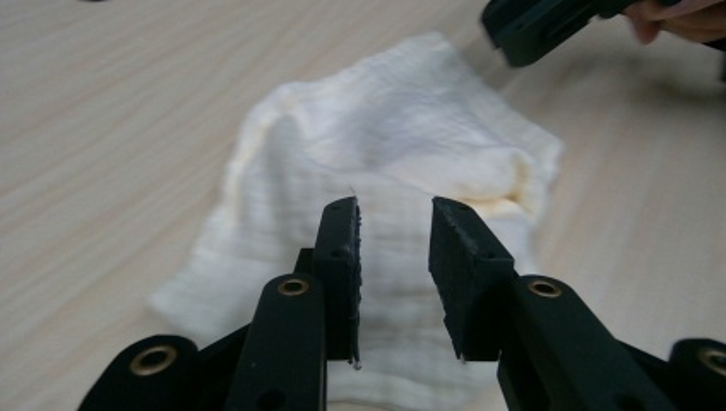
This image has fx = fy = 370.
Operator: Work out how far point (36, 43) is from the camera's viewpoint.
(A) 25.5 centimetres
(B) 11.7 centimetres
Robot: A
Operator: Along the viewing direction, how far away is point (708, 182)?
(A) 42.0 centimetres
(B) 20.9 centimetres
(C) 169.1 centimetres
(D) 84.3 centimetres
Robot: B
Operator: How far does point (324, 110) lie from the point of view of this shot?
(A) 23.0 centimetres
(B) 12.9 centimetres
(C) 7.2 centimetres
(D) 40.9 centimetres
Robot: A
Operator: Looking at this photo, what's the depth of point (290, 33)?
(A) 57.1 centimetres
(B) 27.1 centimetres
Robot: B
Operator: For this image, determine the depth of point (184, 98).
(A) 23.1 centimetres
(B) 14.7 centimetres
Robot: A
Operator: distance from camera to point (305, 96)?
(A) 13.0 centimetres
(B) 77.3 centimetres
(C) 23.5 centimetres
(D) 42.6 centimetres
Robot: C
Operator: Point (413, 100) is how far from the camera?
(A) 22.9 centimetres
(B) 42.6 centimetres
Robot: A
